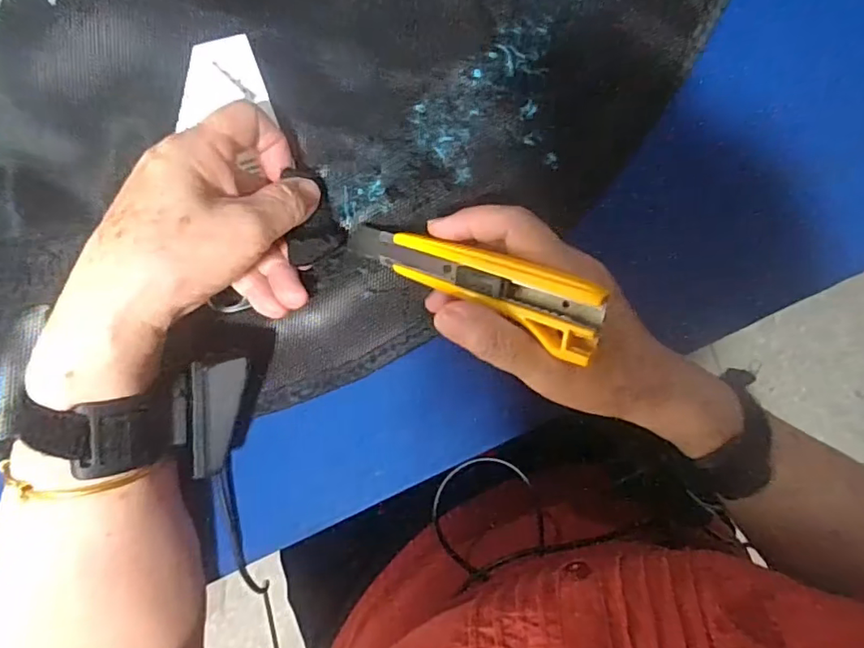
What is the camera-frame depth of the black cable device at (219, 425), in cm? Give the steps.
Opposite edges: (216, 362), (216, 475)
Physical size across the line of sight ≈ 6.1 cm
Size in the image = 475 - 362 = 113 px
Focal length ≈ 530 px
Depth = focal length * physical size / size in the image = 530 * 6.1 / 113 = 28.6 cm
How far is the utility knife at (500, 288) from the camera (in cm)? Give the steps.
Opposite edges: (348, 236), (601, 331)
Physical size across the line of sight ≈ 14.6 cm
Size in the image = sqrt((601 - 348)^2 + (331 - 236)^2) = 270 px
Depth = focal length * physical size / size in the image = 530 * 14.6 / 270 = 28.7 cm
